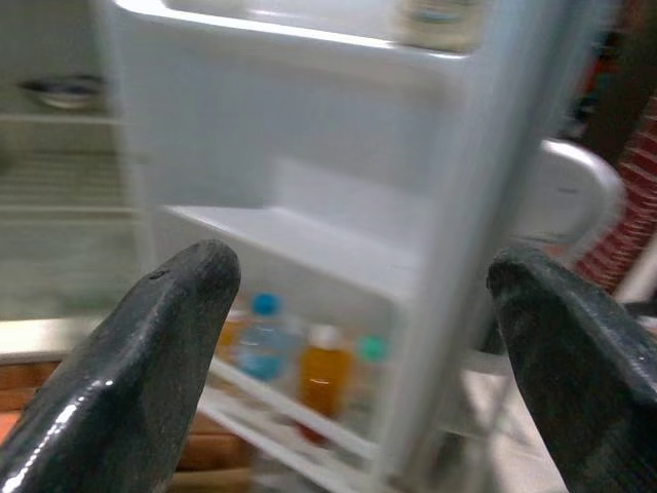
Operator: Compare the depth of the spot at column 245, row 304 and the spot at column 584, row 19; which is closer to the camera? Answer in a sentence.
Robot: The spot at column 584, row 19 is in front.
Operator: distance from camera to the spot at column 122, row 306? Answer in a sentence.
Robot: It's roughly 6.9 cm from the lens.
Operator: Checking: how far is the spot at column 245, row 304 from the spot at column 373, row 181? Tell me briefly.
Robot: 25.8 cm or so.
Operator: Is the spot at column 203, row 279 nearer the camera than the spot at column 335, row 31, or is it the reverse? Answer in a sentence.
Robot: The spot at column 203, row 279 is closer to the camera.
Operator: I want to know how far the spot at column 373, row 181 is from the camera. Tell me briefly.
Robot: Around 42.1 cm.
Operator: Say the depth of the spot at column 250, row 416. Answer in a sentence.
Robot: The spot at column 250, row 416 sits about 58.0 cm away.
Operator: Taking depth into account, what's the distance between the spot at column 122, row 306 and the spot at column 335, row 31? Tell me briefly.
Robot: Close to 31.0 cm.
